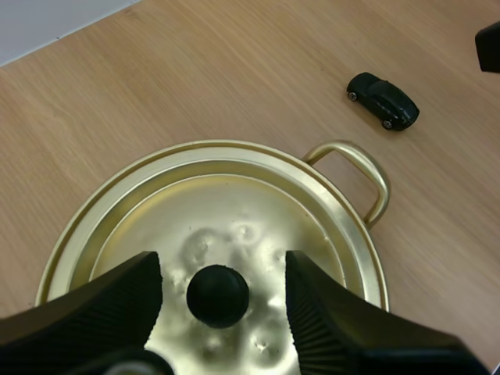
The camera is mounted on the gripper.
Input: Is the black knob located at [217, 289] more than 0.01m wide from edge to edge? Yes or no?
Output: Yes
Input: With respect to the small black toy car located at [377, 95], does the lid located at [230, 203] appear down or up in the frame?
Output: Down
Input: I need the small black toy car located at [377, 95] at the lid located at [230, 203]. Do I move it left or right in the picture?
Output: Left
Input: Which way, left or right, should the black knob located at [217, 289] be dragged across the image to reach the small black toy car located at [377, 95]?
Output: Right
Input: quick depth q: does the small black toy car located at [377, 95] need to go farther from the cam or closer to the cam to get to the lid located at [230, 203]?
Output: Closer
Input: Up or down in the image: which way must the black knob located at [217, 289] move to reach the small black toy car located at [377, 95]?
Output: Up
